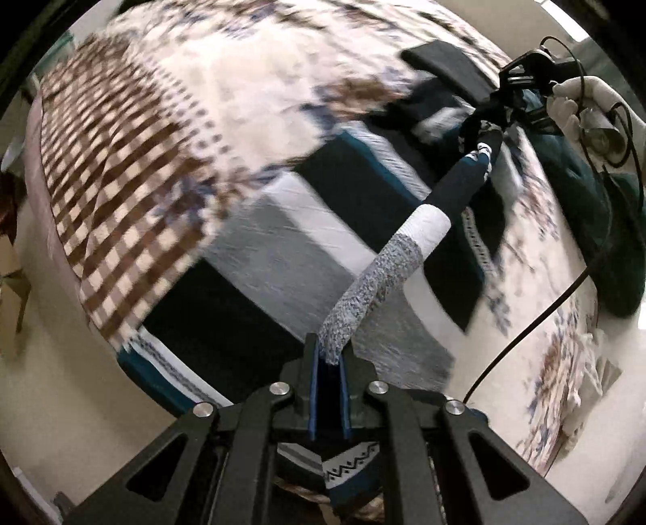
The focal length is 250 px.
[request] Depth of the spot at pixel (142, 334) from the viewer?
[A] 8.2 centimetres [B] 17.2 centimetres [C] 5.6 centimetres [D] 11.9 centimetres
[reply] B
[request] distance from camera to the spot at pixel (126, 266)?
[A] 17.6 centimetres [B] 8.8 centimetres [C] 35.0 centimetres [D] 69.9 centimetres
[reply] A
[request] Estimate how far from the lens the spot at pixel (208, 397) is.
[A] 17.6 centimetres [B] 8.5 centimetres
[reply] A
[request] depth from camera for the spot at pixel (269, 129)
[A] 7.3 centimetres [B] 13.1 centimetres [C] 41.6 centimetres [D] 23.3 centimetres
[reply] D
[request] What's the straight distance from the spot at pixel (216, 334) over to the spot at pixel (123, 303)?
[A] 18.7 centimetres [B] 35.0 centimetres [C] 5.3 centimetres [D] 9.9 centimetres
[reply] D
